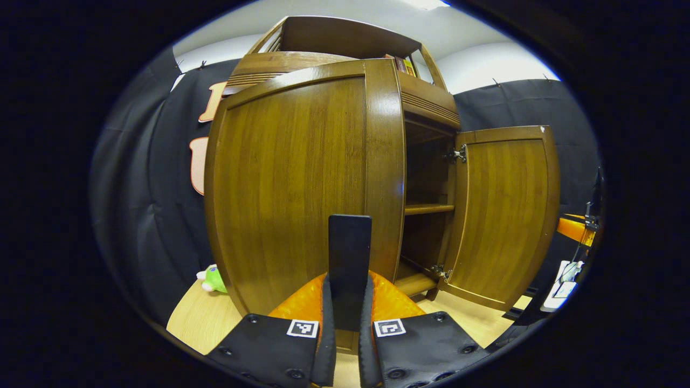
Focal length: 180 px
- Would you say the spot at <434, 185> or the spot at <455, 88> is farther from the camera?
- the spot at <455, 88>
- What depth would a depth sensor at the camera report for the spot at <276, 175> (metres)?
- 0.18 meters
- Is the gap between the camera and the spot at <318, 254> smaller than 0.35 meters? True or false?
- true
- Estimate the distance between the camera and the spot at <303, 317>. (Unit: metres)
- 0.07 meters
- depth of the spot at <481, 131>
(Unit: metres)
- 0.29 meters
